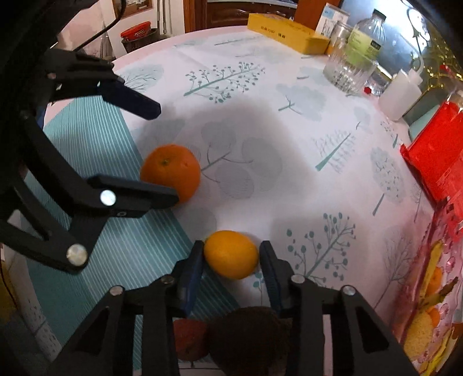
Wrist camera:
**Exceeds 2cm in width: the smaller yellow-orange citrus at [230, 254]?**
yes

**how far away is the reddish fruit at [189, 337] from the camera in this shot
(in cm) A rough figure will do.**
8

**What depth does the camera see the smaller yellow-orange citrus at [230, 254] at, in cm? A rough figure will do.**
10

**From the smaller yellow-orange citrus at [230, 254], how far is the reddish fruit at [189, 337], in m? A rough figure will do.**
0.06

